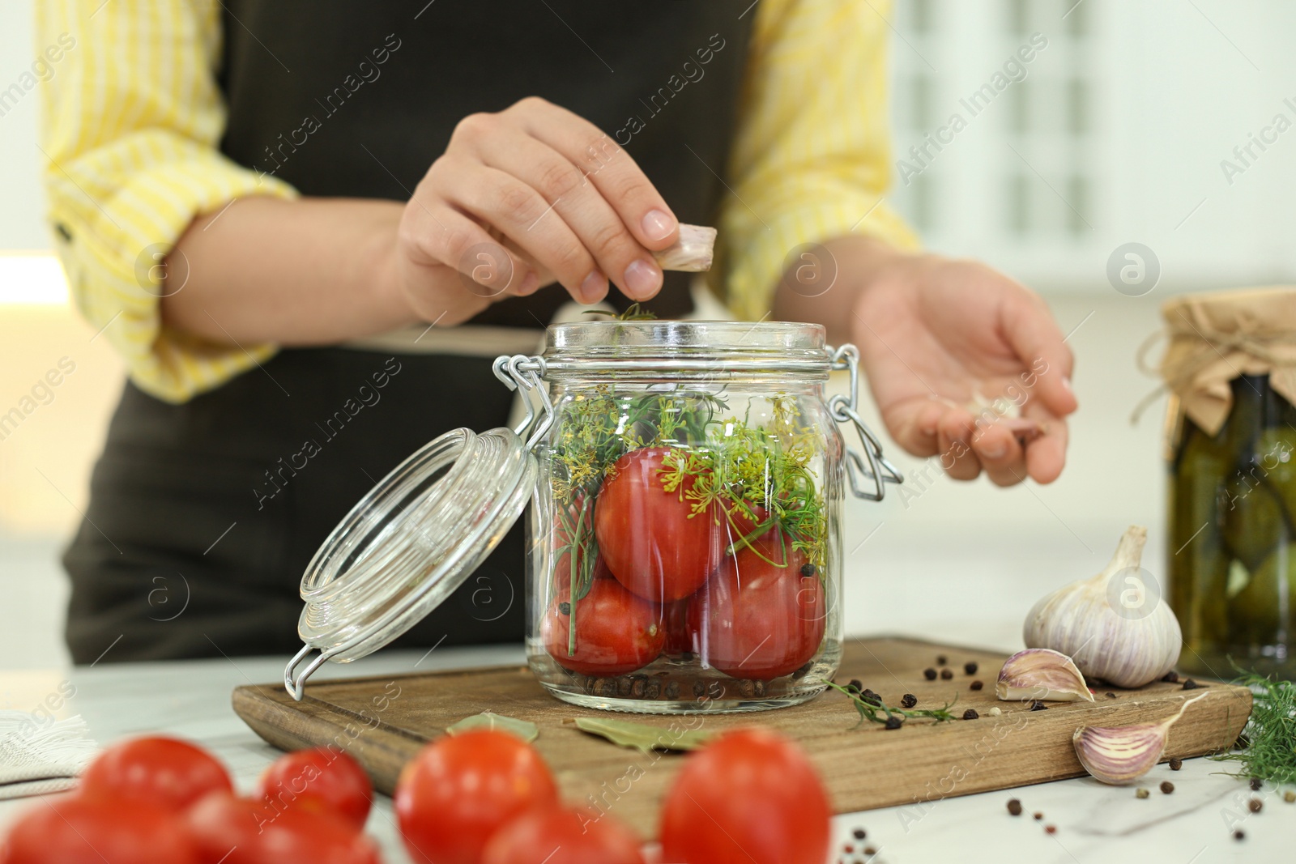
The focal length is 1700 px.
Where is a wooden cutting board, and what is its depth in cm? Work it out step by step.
Position in the image: (816, 723)
Edge pixels: (241, 715), (1244, 723)
Size in pixels = √((1244 − 241)² + (723 − 715)²) = 1003 px
True size ≈ 32.9 cm
Distance from the camera = focal length × true size / size in pixels = 1700 × 32.9 / 1003 = 55.8 cm
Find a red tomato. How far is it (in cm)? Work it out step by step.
Position in the image: (654, 530)
Edge pixels: (619, 459), (686, 596)
Size in pixels = √((686 − 619)² + (596 − 459)²) = 153 px
True size ≈ 5.1 cm
Distance from the camera = focal length × true size / size in pixels = 1700 × 5.1 / 153 = 56.7 cm
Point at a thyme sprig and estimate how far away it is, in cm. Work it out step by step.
Position in the image: (888, 712)
Edge pixels: (829, 686), (952, 719)
Size in pixels = √((952 − 829)² + (719 − 686)²) = 127 px
True size ≈ 4.2 cm
Distance from the camera = focal length × true size / size in pixels = 1700 × 4.2 / 127 = 56.2 cm
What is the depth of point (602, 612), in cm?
56.7
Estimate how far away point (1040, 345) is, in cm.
71.0
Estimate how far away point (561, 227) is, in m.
0.594
